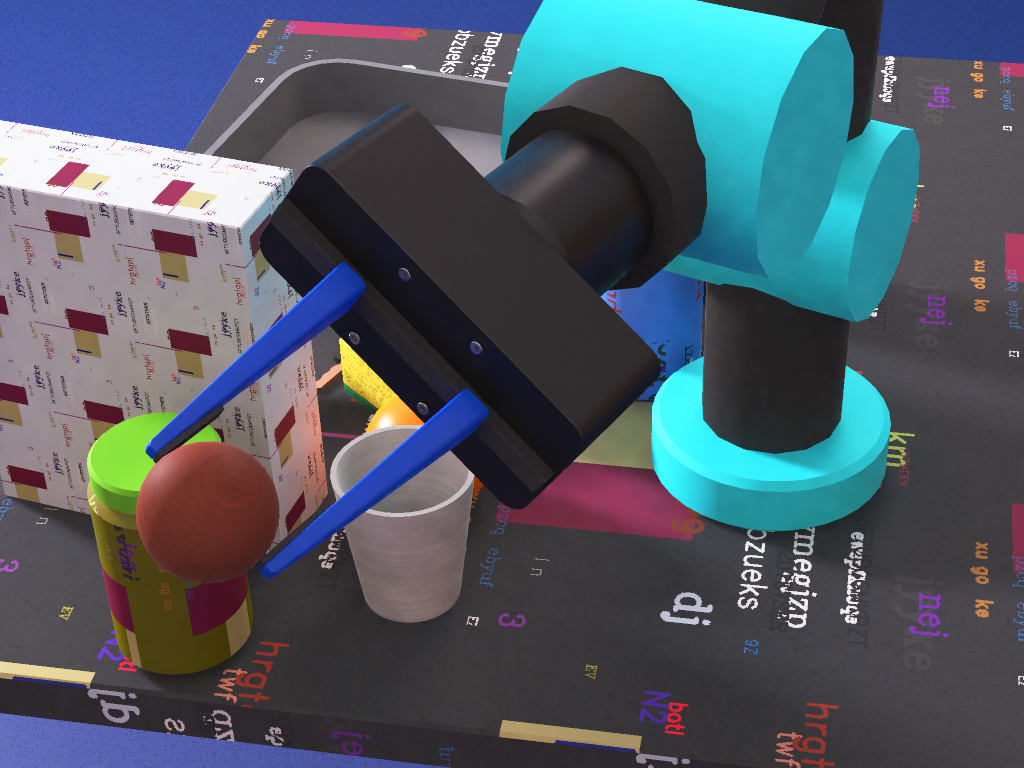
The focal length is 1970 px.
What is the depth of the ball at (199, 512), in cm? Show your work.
Real span: about 4.2 cm
Edge pixels: (136, 512), (279, 512)
Apparent span = 279 - 136 = 143 px
Depth = focal length * real span / apparent span = 1970 * 4.2 / 143 = 57.9 cm
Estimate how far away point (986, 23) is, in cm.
293.3
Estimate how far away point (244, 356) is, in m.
0.623
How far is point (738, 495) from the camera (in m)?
1.047
